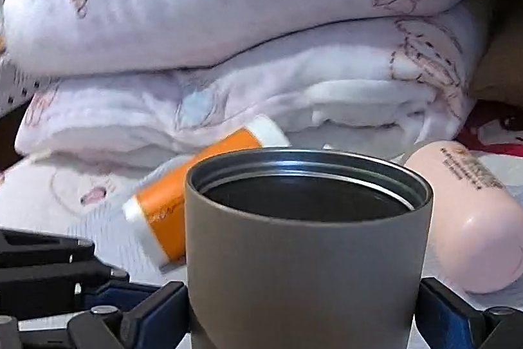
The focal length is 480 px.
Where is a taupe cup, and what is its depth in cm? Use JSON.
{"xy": [305, 246], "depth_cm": 9.9}
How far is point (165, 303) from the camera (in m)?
0.113
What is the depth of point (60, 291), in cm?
15.8
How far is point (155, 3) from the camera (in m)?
0.452
